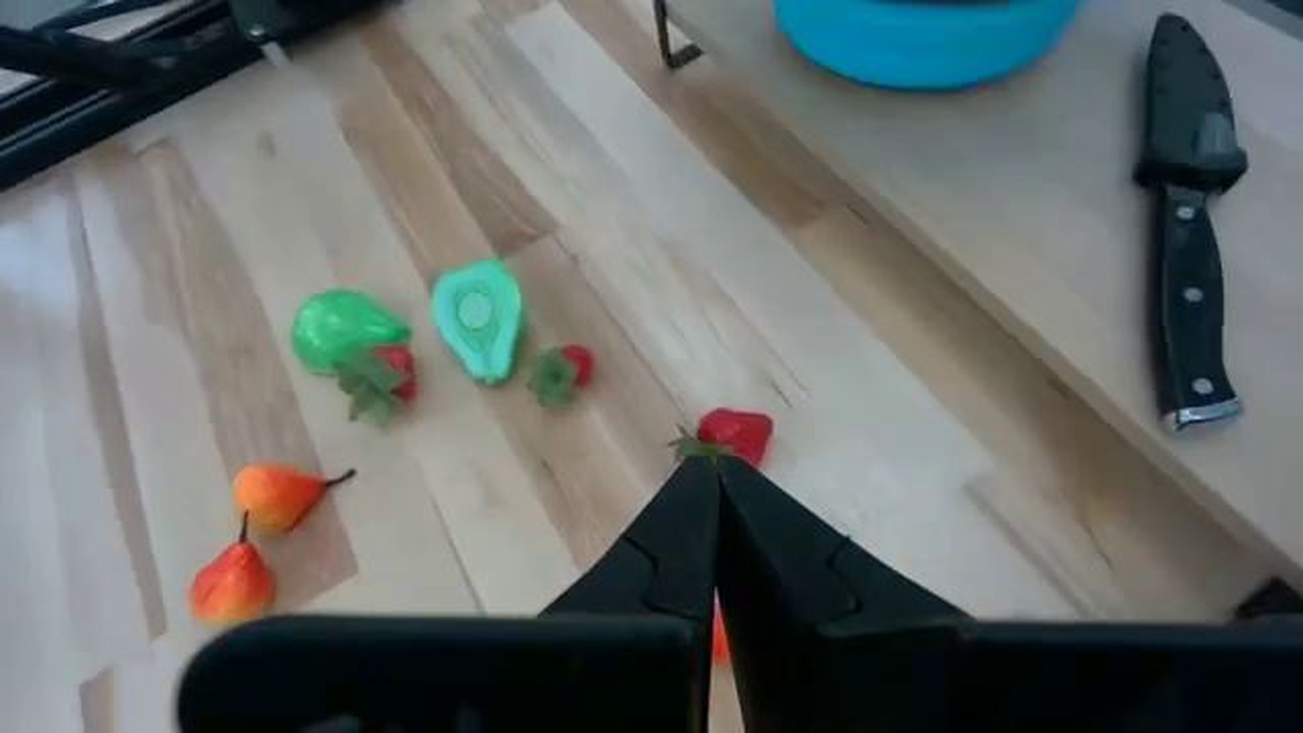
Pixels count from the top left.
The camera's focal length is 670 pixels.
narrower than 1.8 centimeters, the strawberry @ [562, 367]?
Nope
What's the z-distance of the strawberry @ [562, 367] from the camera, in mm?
317 millimeters
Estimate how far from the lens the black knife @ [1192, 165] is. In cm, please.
26.2 centimeters
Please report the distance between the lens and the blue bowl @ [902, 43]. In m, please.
0.279 meters
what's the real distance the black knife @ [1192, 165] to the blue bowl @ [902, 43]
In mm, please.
124 millimeters
